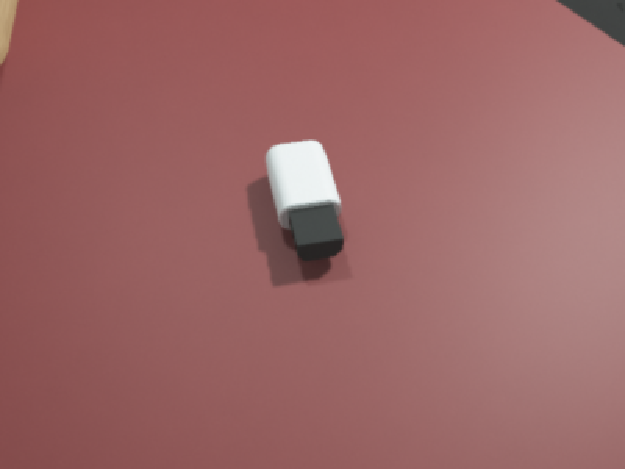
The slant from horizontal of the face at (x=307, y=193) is 1 degree.
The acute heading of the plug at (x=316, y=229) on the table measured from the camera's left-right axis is 78 degrees.
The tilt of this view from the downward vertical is 39 degrees.
